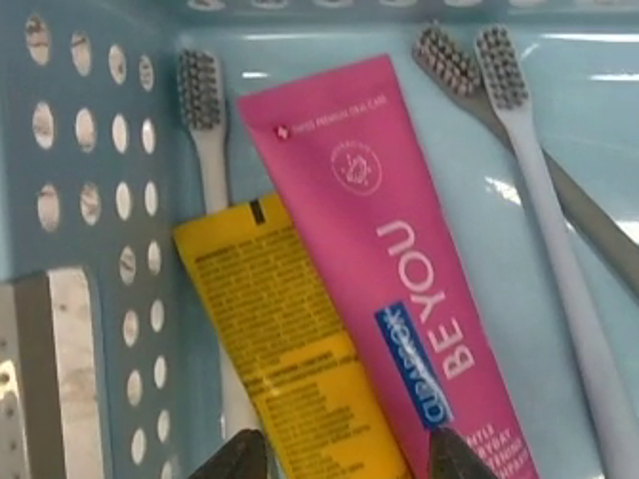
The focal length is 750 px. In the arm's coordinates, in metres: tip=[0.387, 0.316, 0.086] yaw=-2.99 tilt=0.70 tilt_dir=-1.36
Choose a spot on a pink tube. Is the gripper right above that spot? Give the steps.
Pink tube: at (388, 270)
Spot straight below the gripper: (364, 393)
Error right in the picture ≈ 0.007 m
Error up in the picture ≈ 0.032 m
Picture right, in the arm's axes = (cos(yaw), sin(yaw)) = (cos(-2.99), sin(-2.99)) = (-0.989, -0.151)
Picture up, in the arm's axes = (-sin(yaw), cos(yaw)) = (0.151, -0.989)
Move = error right × picture right + error up × picture up = 0.007 × (-0.989, -0.151) + 0.032 × (0.151, -0.989) = (-0.002, -0.033) m
Goal = tip + move = (0.387, 0.316) + (-0.002, -0.033) = (0.385, 0.283) m
Distance to move = √((-0.002)² + (-0.033)²) = 0.033 m
Lined up (within 0.02 m)? 0.033 ≥ 0.02, so no
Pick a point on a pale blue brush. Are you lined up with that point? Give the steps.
Pale blue brush: at (569, 306)
Spot straight below the gripper: (364, 393)
Error right in the picture ≈ 0.055 m
Error up in the picture ≈ 0.020 m
Picture right, in the arm's axes = (cos(yaw), sin(yaw)) = (cos(-2.99), sin(-2.99)) = (-0.989, -0.151)
Picture up, in the arm's axes = (-sin(yaw), cos(yaw)) = (0.151, -0.989)
Move = error right × picture right + error up × picture up = 0.055 × (-0.989, -0.151) + 0.020 × (0.151, -0.989) = (-0.051, -0.028) m
Goal = tip + move = (0.387, 0.316) + (-0.051, -0.028) = (0.336, 0.288) m
Distance to move = √((-0.051)² + (-0.028)²) = 0.058 m
Lined up (within 0.02 m)? 0.058 ≥ 0.02, so no
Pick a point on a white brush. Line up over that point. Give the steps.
White brush: at (201, 88)
Spot straight below the gripper: (364, 393)
Error right in the picture ≈ -0.039 m
Error up in the picture ≈ 0.077 m
Picture right, in the arm's axes = (cos(yaw), sin(yaw)) = (cos(-2.99), sin(-2.99)) = (-0.989, -0.151)
Picture up, in the arm's axes = (-sin(yaw), cos(yaw)) = (0.151, -0.989)
Move = error right × picture right + error up × picture up = -0.039 × (-0.989, -0.151) + 0.077 × (0.151, -0.989) = (0.050, -0.070) m
Goal = tip + move = (0.387, 0.316) + (0.050, -0.070) = (0.437, 0.246) m
Distance to move = √(0.050² + (-0.070)²) = 0.086 m
Lined up before the move (within 0.02 m)? 0.086 ≥ 0.02, so no
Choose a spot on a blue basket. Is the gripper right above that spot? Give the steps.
Blue basket: at (48, 96)
Spot straight below the gripper: (364, 393)
Error right in the picture ≈ -0.052 m
Error up in the picture ≈ 0.068 m
Picture right, in the arm's axes = (cos(yaw), sin(yaw)) = (cos(-2.99), sin(-2.99)) = (-0.989, -0.151)
Picture up, in the arm's axes = (-sin(yaw), cos(yaw)) = (0.151, -0.989)
Move = error right × picture right + error up × picture up = -0.052 × (-0.989, -0.151) + 0.068 × (0.151, -0.989) = (0.062, -0.059) m
Goal = tip + move = (0.387, 0.316) + (0.062, -0.059) = (0.449, 0.257) m
Distance to move = √(0.062² + (-0.059)²) = 0.086 m
Lined up (within 0.02 m)? 0.086 ≥ 0.02, so no
